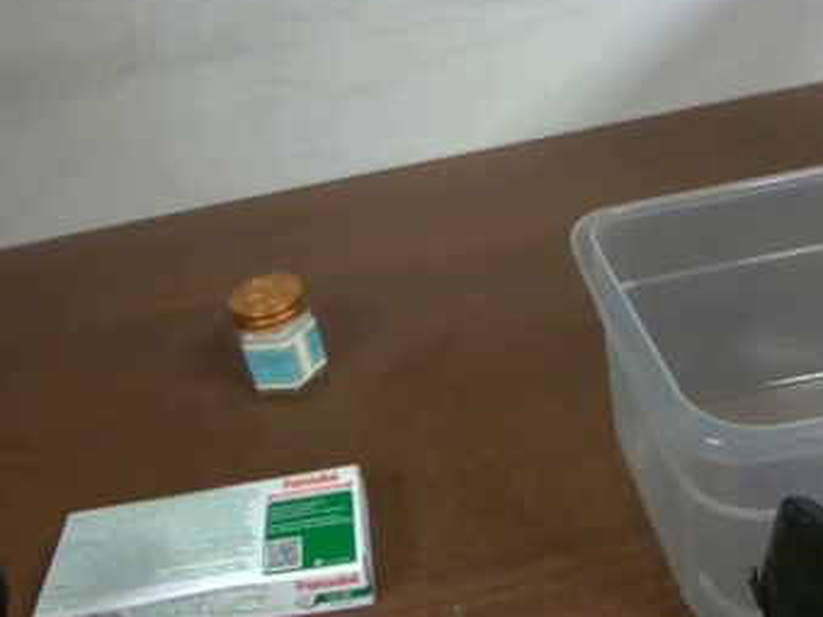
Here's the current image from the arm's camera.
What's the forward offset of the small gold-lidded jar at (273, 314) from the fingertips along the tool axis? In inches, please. roughly 10.5 in
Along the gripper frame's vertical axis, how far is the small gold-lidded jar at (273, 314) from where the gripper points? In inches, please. down: 4.7 in
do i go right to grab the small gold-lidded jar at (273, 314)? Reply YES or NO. NO
